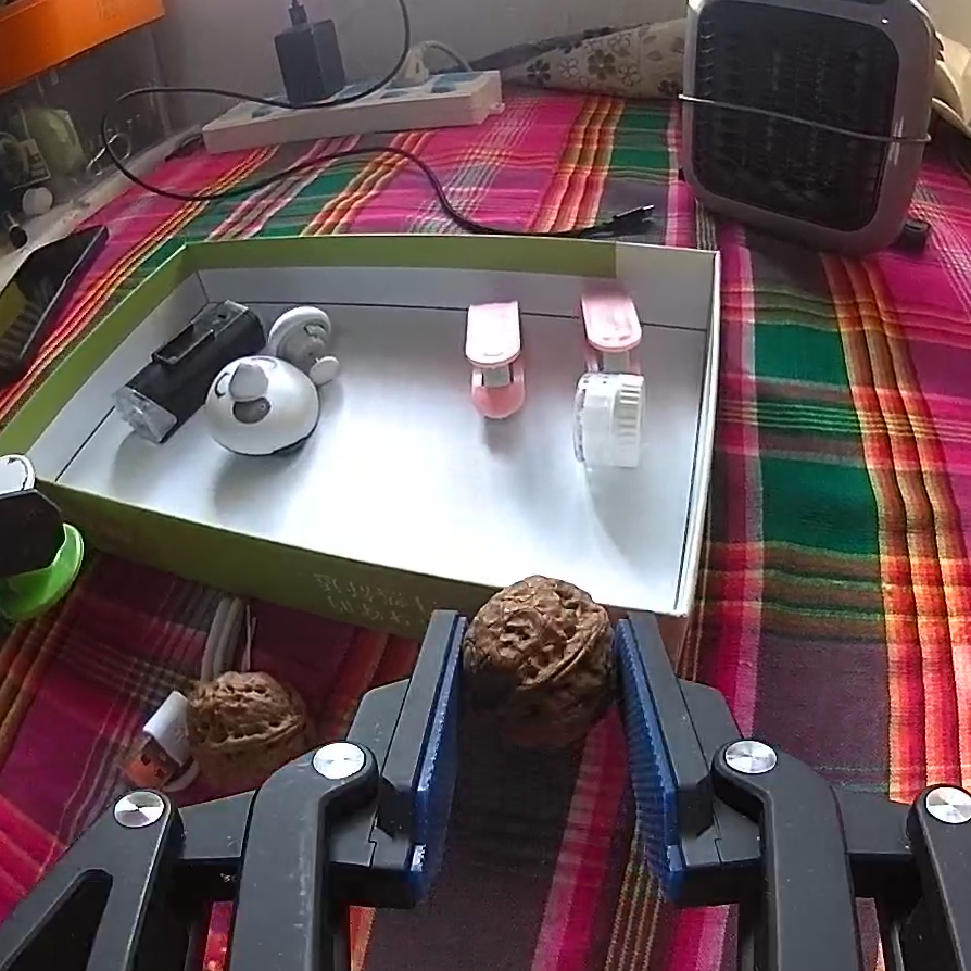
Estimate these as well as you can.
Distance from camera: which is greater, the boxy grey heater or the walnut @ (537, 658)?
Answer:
boxy grey heater
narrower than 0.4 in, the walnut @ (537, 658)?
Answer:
no
